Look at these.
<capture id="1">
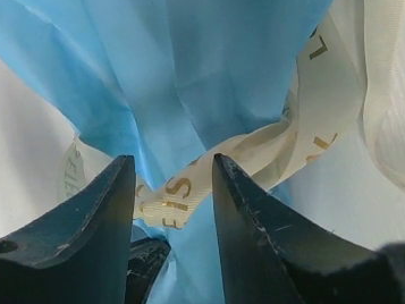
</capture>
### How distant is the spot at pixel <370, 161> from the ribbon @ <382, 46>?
57 millimetres

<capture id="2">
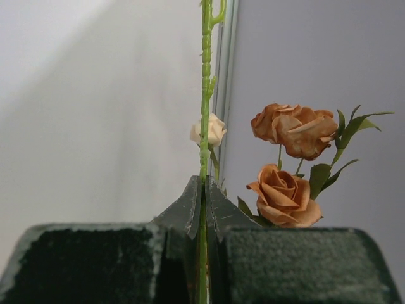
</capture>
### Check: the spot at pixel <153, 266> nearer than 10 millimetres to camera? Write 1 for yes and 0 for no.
0

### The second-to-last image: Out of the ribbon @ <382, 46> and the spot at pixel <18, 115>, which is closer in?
the ribbon @ <382, 46>

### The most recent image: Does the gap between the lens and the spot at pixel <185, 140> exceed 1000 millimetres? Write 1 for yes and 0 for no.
0

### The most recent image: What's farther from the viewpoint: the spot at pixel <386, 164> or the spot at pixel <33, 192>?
the spot at pixel <33, 192>

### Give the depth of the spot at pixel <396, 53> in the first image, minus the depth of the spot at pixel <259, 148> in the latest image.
-304 millimetres

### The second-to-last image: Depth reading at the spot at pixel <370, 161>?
226 millimetres

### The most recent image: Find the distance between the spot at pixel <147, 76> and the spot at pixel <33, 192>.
349 millimetres

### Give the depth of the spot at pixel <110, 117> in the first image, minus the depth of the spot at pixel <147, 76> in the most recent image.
-305 millimetres

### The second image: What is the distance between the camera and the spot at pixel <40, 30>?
460 millimetres

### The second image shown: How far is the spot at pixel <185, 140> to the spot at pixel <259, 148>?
196 millimetres

